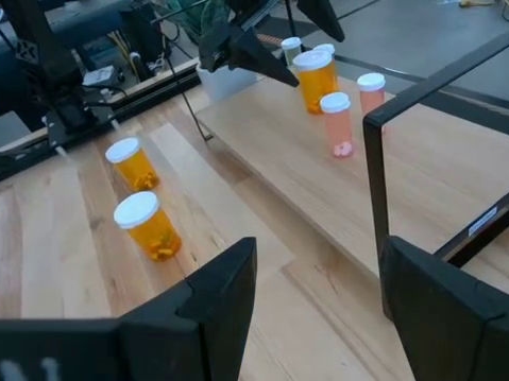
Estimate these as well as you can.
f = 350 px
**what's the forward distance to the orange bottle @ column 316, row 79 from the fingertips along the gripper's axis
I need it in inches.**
12.9 inches

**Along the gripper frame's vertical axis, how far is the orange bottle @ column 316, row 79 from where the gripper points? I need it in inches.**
1.5 inches up

